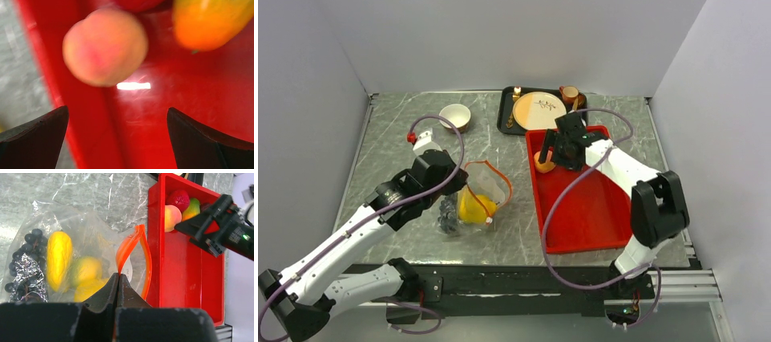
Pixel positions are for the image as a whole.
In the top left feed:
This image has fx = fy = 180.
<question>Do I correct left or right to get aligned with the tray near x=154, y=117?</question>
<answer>Right</answer>
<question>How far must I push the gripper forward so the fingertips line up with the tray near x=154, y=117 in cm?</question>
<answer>4.0 cm</answer>
